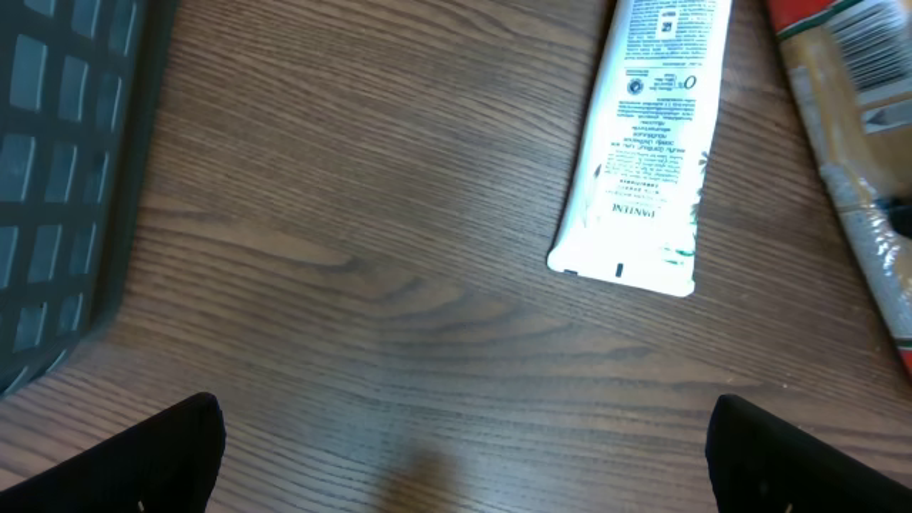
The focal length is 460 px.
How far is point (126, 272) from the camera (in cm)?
27.5
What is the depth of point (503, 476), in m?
0.28
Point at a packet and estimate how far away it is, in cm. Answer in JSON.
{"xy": [624, 242], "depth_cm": 23.9}
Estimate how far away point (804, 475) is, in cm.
6.6
